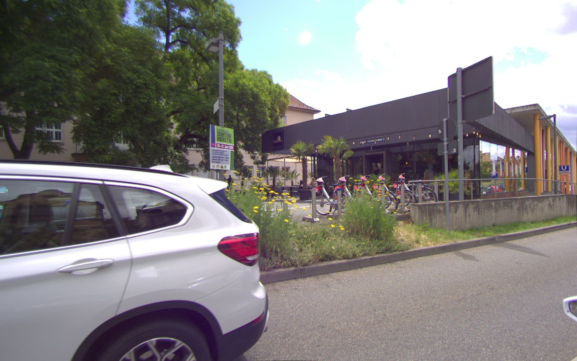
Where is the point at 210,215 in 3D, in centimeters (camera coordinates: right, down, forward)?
(-74, 29, 274)

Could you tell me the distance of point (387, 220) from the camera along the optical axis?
621 centimetres

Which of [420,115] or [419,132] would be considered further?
[419,132]

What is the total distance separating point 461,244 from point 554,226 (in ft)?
18.3

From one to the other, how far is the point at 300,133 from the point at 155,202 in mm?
16202

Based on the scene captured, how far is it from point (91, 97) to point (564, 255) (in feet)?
47.2

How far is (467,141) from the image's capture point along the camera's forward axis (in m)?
15.6

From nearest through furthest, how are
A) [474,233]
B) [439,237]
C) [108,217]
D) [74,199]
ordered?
[74,199], [108,217], [439,237], [474,233]

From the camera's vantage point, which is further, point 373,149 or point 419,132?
point 373,149

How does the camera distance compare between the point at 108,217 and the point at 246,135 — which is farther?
the point at 246,135

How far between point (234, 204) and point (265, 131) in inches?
703

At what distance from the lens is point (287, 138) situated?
18417mm

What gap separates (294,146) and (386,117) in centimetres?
514

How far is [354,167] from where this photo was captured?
26.1 m

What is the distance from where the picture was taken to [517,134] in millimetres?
19734

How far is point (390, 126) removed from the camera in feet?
44.0

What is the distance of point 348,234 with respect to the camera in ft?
21.3

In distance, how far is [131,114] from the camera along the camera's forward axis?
11.7 m

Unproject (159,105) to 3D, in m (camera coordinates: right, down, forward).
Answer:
(-5.76, -3.25, 12.99)

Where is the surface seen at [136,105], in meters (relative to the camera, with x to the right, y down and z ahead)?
(-5.99, -2.90, 11.53)

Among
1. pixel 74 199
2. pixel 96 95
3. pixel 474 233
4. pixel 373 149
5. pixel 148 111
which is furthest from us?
pixel 373 149

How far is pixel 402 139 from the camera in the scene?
55.3ft

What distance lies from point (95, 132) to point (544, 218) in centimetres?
1736
